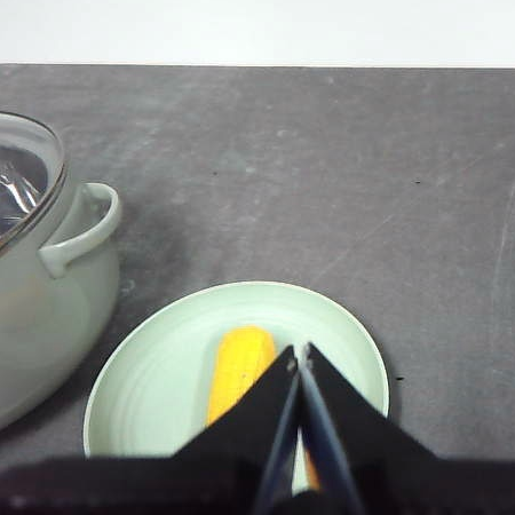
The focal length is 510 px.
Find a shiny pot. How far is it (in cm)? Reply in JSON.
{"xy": [23, 264], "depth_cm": 30.5}
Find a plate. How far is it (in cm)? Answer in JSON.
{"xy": [148, 402], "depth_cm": 36.7}
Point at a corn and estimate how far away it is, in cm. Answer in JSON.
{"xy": [247, 354], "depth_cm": 34.8}
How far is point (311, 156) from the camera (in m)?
0.598
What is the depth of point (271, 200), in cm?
54.2
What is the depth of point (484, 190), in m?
0.526
